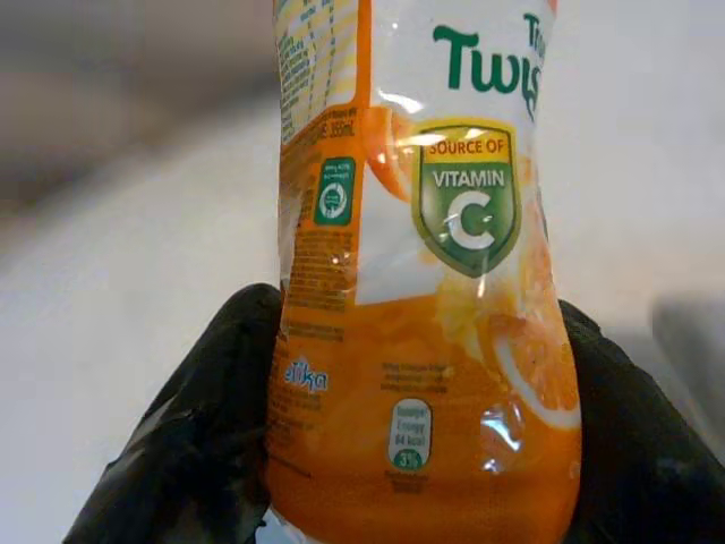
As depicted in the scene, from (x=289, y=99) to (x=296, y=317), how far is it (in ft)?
0.127

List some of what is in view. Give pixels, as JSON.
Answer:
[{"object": "orange-labelled clear plastic juice bottle", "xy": [425, 295]}]

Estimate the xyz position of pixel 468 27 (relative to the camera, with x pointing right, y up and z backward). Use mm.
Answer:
(16, 35, -68)

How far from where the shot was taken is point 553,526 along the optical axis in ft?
0.197

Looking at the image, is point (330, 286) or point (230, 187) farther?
point (230, 187)

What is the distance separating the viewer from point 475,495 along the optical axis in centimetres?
5.8

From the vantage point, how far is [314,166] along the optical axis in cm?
6.9

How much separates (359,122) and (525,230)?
2.8cm

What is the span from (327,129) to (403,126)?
12 millimetres

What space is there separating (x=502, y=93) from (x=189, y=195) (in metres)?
0.169

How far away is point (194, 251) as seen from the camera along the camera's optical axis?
0.192 meters

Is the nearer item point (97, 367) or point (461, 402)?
point (461, 402)

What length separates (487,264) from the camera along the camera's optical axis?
0.208ft

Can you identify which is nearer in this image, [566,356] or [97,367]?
[566,356]

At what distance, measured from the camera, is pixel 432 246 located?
6.3cm

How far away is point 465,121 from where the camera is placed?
0.066m

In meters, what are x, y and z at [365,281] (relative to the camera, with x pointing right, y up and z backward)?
(0.000, -0.002, -0.063)

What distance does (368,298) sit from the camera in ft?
0.205
